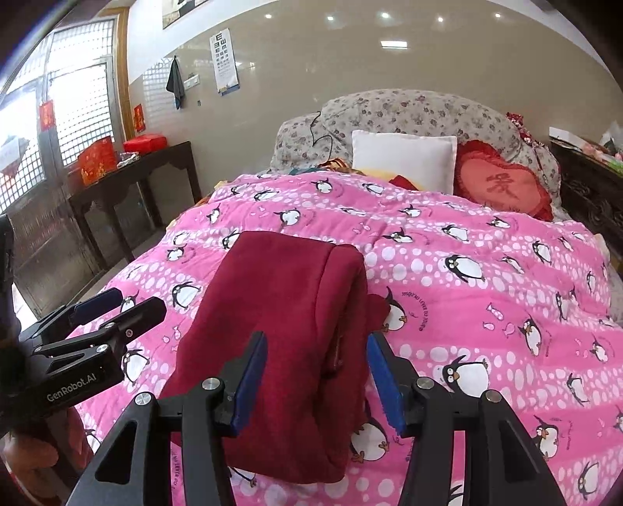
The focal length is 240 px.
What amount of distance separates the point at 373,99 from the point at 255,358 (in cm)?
107.1

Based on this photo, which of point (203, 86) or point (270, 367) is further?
point (203, 86)

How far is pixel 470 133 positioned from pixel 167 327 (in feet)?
3.632

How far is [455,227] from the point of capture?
1.236 feet

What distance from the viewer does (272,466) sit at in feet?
0.366

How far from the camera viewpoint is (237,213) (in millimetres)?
443

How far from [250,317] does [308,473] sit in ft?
0.472

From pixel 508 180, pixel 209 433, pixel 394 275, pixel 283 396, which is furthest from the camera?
pixel 508 180

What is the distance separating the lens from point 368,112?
31.75 inches

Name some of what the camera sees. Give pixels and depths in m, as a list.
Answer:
- folded dark red garment (280, 331): 0.195 m

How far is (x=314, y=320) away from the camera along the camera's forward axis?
202 mm

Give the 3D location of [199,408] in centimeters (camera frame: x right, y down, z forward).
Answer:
(-3.6, 4.2, 6.1)

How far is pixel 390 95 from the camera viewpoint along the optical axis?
0.755 metres

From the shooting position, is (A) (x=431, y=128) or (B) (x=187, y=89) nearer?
(A) (x=431, y=128)

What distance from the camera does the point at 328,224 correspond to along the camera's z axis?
389mm

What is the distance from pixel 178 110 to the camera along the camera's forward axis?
1.338 m

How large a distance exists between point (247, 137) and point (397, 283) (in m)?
1.464

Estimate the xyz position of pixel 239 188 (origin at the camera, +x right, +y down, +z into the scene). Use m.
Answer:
(-0.211, -0.252, 0.637)
